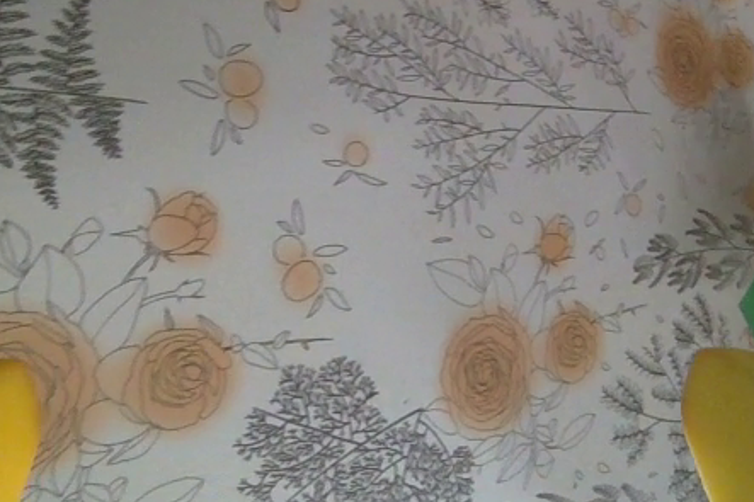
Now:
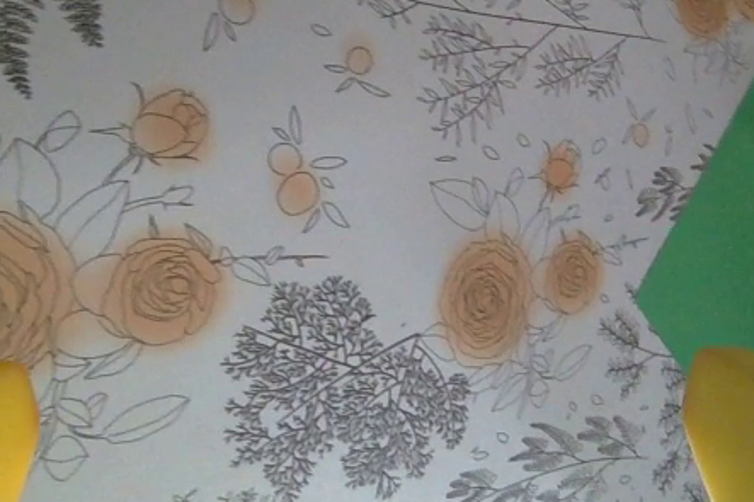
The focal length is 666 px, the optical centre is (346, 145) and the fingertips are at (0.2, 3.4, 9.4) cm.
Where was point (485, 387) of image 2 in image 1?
[490, 458]
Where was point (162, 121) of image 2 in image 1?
[175, 221]
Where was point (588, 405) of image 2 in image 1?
[594, 474]
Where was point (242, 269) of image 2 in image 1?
[251, 355]
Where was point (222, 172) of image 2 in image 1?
[231, 265]
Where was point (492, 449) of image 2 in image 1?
out of view
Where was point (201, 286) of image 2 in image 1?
[214, 372]
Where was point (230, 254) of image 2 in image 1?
[240, 341]
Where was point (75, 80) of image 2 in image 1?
[97, 189]
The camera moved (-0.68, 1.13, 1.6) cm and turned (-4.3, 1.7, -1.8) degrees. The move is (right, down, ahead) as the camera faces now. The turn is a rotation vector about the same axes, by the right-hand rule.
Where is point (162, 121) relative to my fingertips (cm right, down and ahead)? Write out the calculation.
Same point in image 1: (175, 221)
Lens distortion: small
Without the rotation = (175, 221) rotated by (4.3, -1.7, 1.8) degrees = (153, 165)
Disparity in y = 165 - 121 = 44 px
Pixels from centre = 165 - 145 = 20 px
Depth = (focal length × move down - pixels from centre × move ahead) / disparity = (666 × 1.13 - 20 × 1.6) / 44 = (752.58 - 32) / 44 = 720.58 / 44 = 16.4 cm
Right of the camera = (x - centre x) × depth / focal length = (162 - 346) × 16.4 / 666 = -4.5 cm
Down from the camera = (y - centre y) × depth / focal length = (121 - 145) × 16.4 / 666 = -0.6 cm
From the fingertips = (right, down, depth) - fingertips = (-4.5, -0.6, 16.4) - (0.2, 3.4, 9.4) = (-4.7, -4.0, 7.0) cm
Would closing now pinch that exact spot? no
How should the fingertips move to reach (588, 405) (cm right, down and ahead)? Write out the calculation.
Same point in image 1: (594, 474)
Lens distortion: small
Without the rotation = (594, 474) rotated by (4.3, -1.7, 1.8) degrees = (555, 418)
Disparity in x = 555 - 588 = -33 px
Pixels from centre = 555 - 346 = 209 px
Depth = (focal length × move right - pixels from centre × move ahead) / disparity = (666 × (-0.68) - 209 × 1.6) / (-33) = (-452.88 - 334.4) / (-33) = -787.28 / (-33) = 23.9 cm
Right of the camera = (x - centre x) × depth / focal length = (588 - 346) × 23.9 / 666 = 8.7 cm
Down from the camera = (y - centre y) × depth / focal length = (405 - 145) × 23.9 / 666 = 9.3 cm
From the fingertips = (right, down, depth) - fingertips = (8.7, 9.3, 23.9) - (0.2, 3.4, 9.4) = (8.5, 5.9, 14.5) cm
Would closing now pinch that exact spot? no
